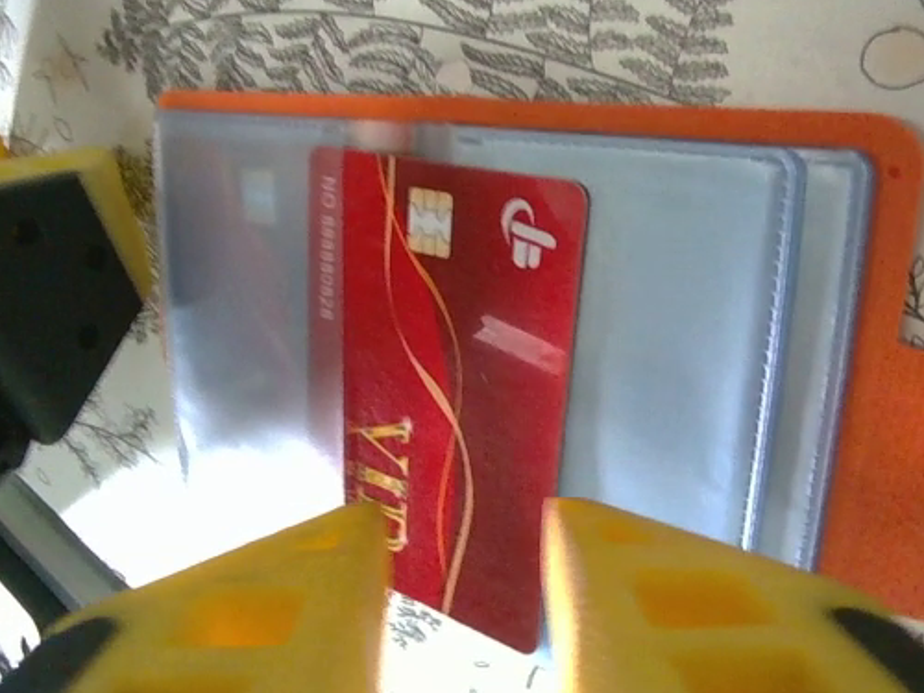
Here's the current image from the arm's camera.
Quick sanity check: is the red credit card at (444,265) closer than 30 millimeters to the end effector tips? no
